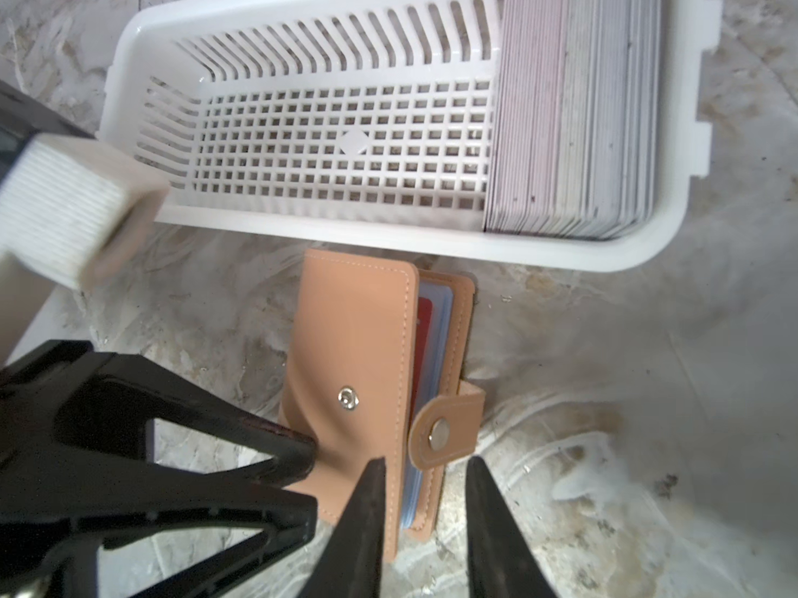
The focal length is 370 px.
if the gripper shifts left, is it moving away from the white basket located at x=304, y=95? -> No.
In the wrist camera's frame, what's the left/right, up/down and forward/back translation from the white basket located at x=304, y=95 to the tan card holder located at x=351, y=352? Answer in cm. Count right and down and forward as positive. -> (3.8, 12.0, -6.0)
